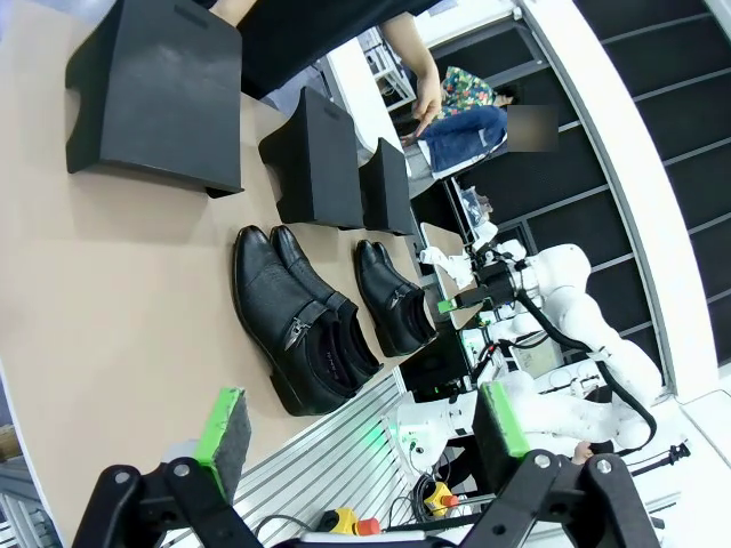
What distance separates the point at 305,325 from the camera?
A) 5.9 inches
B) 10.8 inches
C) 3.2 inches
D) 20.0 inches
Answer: D) 20.0 inches
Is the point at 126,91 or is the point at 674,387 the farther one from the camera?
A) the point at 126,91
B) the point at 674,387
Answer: B) the point at 674,387
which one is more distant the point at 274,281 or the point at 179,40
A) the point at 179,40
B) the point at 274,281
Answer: B) the point at 274,281
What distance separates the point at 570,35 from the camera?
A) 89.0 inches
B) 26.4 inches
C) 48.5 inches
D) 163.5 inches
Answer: D) 163.5 inches
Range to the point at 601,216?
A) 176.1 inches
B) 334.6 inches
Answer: A) 176.1 inches
